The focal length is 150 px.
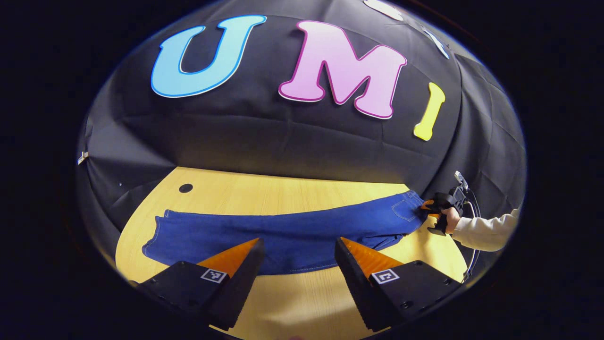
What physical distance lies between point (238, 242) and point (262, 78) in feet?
1.433

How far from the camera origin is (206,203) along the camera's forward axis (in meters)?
0.381

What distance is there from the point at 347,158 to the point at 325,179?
0.137 metres

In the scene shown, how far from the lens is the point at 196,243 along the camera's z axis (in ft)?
0.816

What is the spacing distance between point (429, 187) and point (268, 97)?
0.978m

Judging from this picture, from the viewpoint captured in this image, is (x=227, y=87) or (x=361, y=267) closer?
(x=361, y=267)

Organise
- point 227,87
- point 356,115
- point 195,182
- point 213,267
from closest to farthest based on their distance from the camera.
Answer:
point 213,267 < point 227,87 < point 356,115 < point 195,182

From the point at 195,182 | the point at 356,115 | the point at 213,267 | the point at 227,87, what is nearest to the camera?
the point at 213,267

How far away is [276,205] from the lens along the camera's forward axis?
43.9 centimetres

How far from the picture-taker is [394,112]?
0.379 m

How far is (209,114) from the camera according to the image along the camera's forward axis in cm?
32.5

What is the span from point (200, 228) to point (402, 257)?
0.556 meters

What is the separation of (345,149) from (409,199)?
39.3cm

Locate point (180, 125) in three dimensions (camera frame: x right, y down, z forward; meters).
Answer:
(-0.369, -0.164, 0.329)

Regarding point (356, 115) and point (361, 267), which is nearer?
point (361, 267)

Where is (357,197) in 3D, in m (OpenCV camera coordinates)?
(0.211, 0.101, 0.531)

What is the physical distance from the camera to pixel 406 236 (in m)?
0.363

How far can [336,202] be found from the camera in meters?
0.488

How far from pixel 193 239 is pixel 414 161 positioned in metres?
0.852

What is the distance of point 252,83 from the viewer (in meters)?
0.287

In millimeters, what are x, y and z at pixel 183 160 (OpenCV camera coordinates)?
(-453, -55, 452)

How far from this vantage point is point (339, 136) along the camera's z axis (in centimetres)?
43.2

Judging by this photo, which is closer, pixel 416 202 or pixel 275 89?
pixel 275 89
